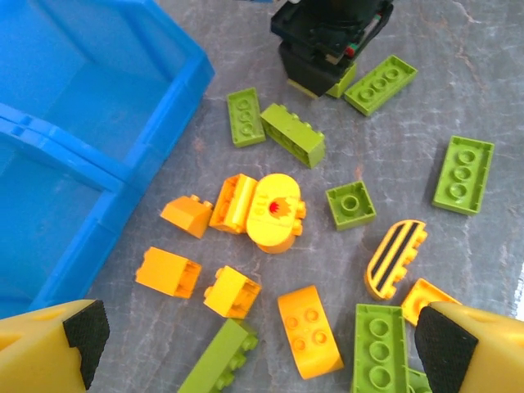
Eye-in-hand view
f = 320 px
- Which one's closer to my fingers, the small orange lego seen at (315, 352) or the green brick seen at (464, 172)?
- The nearer one: the small orange lego.
- State the lateral offset of the small green square seen at (352, 208) with respect to the gripper tips. Round it.
- For the small green square seen at (352, 208): 3 inches to the right.
- Approach-axis distance from fingertips to the small green square seen at (352, 208), please. Round it.
- The small green square seen at (352, 208): 7 inches.
